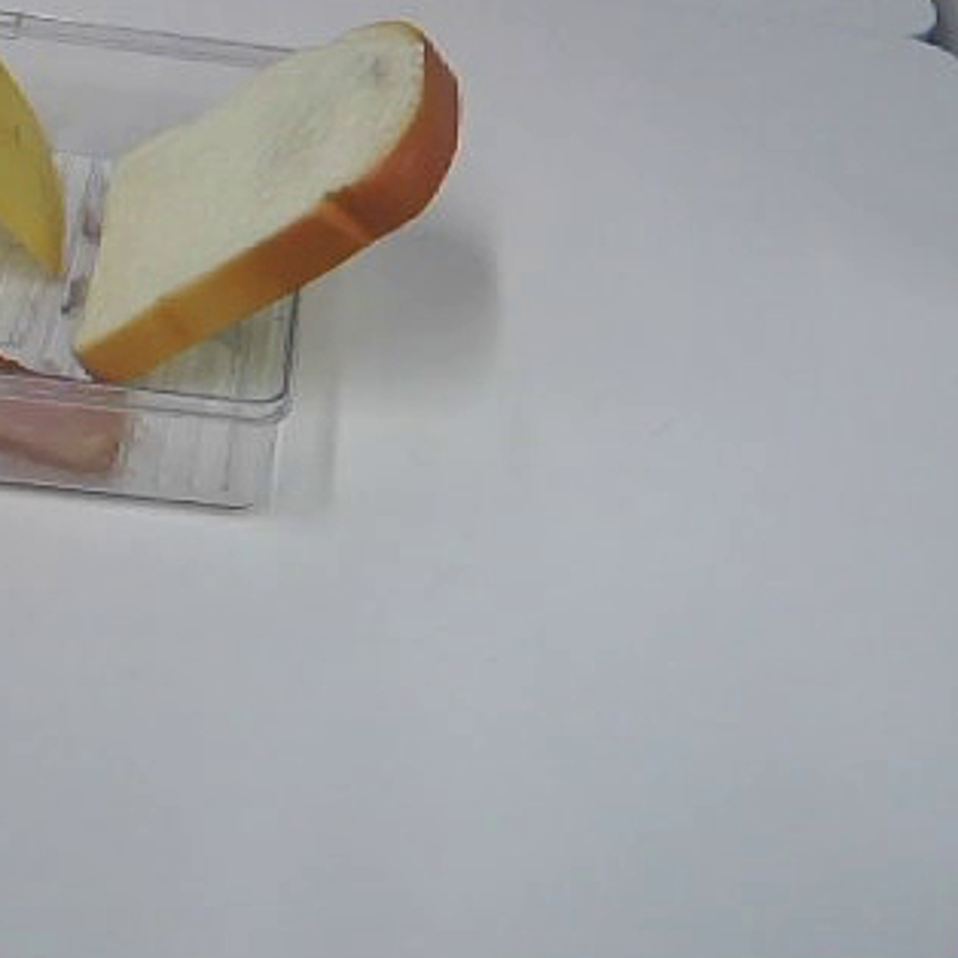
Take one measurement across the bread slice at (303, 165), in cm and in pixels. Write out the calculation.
Real size ≈ 13.0 cm
Opposite edges: (85, 297), (451, 76)
Apparent size = √((451 − 85)² + (297 − 76)²) = 428 px
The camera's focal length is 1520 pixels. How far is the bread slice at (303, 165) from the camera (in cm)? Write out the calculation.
Depth = focal length × real size ÷ apparent size = 1520 × 13.0 ÷ 428 = 46.2 cm
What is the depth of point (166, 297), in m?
0.45
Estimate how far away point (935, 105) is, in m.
0.63
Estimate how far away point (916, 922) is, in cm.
38.9
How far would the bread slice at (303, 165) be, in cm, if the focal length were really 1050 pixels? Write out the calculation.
Depth = focal length × real size ÷ apparent size = 1050 × 13.0 ÷ 428 = 31.9 cm
